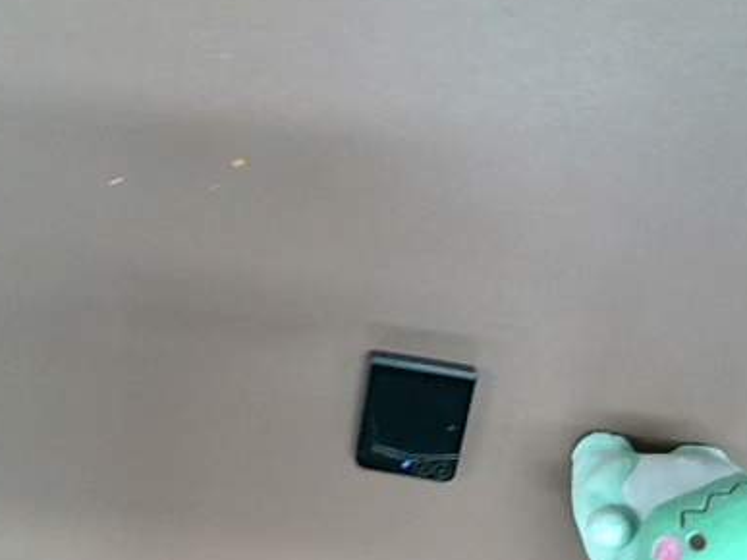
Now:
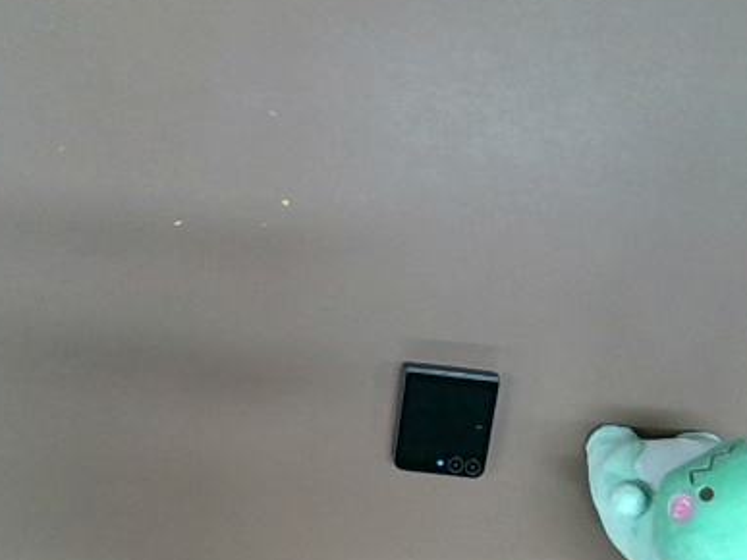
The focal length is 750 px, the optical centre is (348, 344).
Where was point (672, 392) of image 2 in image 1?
[675, 400]
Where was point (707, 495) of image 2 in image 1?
[698, 543]
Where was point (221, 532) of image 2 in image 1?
[165, 521]
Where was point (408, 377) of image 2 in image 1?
[374, 369]
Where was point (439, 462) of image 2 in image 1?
[404, 463]
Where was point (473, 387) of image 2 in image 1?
[447, 383]
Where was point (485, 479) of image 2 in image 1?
[455, 484]
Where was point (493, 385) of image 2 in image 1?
[469, 382]
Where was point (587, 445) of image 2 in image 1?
[573, 453]
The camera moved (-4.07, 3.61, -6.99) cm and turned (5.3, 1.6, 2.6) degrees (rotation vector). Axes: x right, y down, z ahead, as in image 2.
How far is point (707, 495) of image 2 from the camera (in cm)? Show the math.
In image 1: (698, 543)
Lens distortion: small
Corrected for the turn = (698, 543) rotated by (-5.3, -1.6, -2.6) degrees = (693, 600)
Parallax in y = 600 − 495 = 105 px
Pixels from centre = 600 − 344 = 256 px
Depth = (focal length × move down − pixels from centre × move ahead) ÷ parallax = (750 × 3.61 − 256 × (-6.99)) ÷ 105 = (2707.5 − (-1789.44)) ÷ 105 = 4496.94 ÷ 105 = 42.8 cm
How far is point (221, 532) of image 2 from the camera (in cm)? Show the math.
In image 1: (165, 521)
Lens distortion: small
Corrected for the turn = (165, 521) rotated by (-5.3, -1.6, -2.6) degrees = (147, 607)
Parallax in y = 607 − 532 = 75 px
Pixels from centre = 607 − 344 = 263 px
Depth = (focal length × move down − pixels from centre × move ahead) ÷ parallax = (750 × 3.61 − 263 × (-6.99)) ÷ 75 = (2707.5 − (-1838.37)) ÷ 75 = 4545.87 ÷ 75 = 60.6 cm
